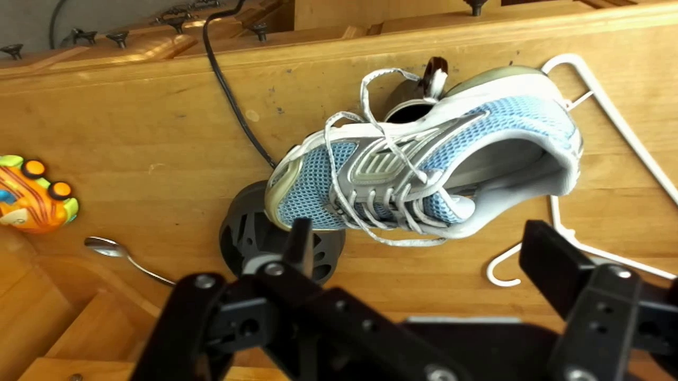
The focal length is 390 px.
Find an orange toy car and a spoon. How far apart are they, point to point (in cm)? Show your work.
Orange toy car: at (39, 198), depth ~ 54.5 cm
Spoon: at (108, 246), depth ~ 62.6 cm
Offset in the image plane ~ 9.2 cm
Depth offset = 62.6 - 54.5 = 8.1 cm
Total distance = sqrt(offset in the image plane**2 + depth offset**2) = sqrt(9.2**2 + 8.1**2) = 12.3 cm
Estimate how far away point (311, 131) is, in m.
0.469
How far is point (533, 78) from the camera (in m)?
0.303
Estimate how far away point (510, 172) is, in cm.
30.1
